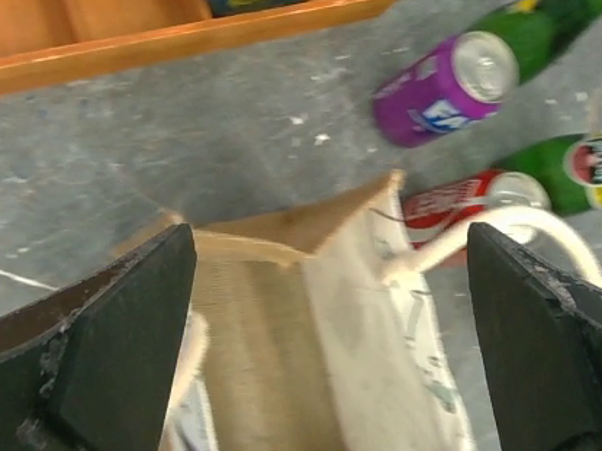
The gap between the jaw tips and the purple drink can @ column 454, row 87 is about 0.27 m.
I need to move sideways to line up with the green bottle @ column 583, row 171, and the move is 0.19 m to the right.
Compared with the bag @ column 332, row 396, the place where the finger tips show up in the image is higher.
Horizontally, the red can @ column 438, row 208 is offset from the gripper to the right.
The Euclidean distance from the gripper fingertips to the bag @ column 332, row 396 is 0.31 m.
